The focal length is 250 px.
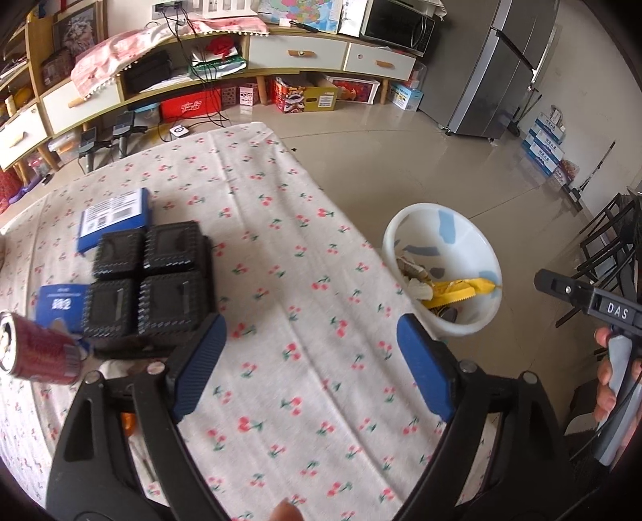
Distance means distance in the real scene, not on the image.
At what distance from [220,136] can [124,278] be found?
9.76 inches

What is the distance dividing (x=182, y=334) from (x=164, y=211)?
15.4cm

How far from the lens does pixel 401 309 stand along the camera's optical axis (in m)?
0.219

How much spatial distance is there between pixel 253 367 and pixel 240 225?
0.135 meters

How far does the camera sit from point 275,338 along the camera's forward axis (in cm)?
18.3

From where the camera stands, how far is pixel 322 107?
1054 millimetres

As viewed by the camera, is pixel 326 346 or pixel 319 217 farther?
pixel 319 217

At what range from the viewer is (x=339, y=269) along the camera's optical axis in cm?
23.1

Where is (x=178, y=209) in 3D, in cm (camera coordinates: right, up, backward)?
(-14.2, 4.6, -23.5)

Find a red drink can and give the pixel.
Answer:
(40,352)

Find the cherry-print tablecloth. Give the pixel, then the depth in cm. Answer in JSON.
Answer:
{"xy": [281, 240], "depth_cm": 23.4}

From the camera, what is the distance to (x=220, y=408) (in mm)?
146

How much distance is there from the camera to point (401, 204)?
78.0 cm

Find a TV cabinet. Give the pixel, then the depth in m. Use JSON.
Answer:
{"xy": [297, 54], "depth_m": 0.832}

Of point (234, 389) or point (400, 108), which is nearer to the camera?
point (234, 389)

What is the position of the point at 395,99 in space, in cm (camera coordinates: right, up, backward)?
(56.0, 100.8, -133.2)

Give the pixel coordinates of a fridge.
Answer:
[493,68]

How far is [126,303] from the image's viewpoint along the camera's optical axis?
0.133 meters

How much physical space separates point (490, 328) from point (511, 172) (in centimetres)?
136.4

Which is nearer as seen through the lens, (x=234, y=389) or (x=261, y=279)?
(x=234, y=389)

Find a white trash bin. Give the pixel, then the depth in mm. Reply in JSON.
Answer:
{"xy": [485, 256], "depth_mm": 299}

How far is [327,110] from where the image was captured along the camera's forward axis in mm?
1081
